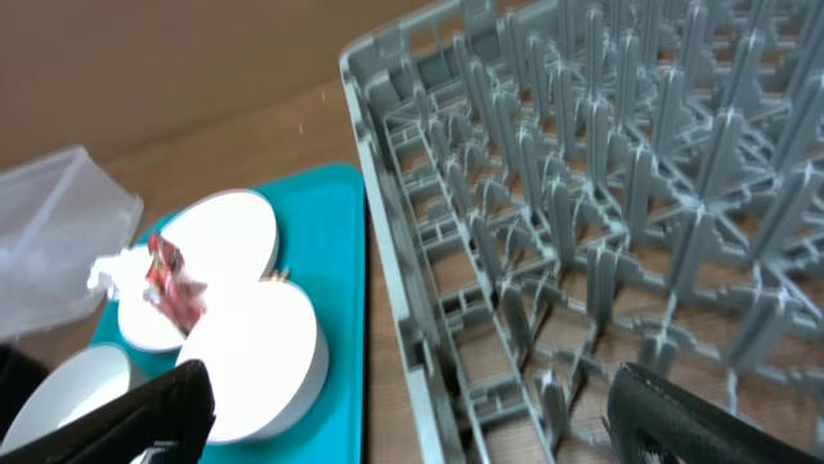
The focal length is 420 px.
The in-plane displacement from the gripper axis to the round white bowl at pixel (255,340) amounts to 12.8 centimetres left and 15.7 centimetres down.
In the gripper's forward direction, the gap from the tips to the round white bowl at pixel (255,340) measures 20.5 centimetres.
